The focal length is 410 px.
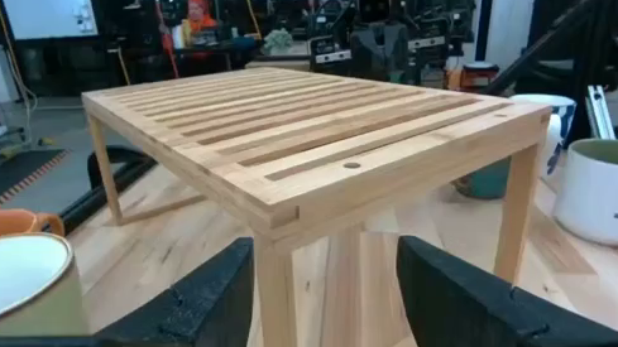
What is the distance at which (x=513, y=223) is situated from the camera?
0.347 metres

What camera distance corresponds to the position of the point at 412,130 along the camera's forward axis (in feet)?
0.869

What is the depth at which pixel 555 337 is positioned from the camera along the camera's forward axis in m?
0.058

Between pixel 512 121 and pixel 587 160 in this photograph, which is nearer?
pixel 512 121

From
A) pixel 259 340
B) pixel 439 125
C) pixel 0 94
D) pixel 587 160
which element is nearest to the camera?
pixel 439 125

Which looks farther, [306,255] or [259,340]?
[306,255]

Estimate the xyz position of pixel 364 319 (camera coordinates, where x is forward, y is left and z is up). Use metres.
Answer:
(0.348, -0.047, -0.125)

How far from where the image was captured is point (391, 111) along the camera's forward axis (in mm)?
313

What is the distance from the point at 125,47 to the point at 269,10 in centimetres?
179.5

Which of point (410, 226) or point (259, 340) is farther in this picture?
point (410, 226)

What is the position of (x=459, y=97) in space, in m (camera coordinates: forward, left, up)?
(0.350, -0.125, 0.063)

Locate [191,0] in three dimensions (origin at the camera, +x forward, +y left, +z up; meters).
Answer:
(4.916, 1.430, 2.095)

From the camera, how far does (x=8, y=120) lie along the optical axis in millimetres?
4475

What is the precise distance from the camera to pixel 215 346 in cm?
6.8

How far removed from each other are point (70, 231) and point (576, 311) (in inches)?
22.09

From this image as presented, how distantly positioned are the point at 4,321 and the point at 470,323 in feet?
0.701

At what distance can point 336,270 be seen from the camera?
0.416 meters

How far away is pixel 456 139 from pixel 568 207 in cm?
29.8

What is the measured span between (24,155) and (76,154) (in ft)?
1.730

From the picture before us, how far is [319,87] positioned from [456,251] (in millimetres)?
228

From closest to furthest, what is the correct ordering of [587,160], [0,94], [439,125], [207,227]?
[439,125], [587,160], [207,227], [0,94]

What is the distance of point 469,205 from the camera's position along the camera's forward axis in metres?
0.549

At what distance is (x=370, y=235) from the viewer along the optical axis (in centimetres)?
48.2
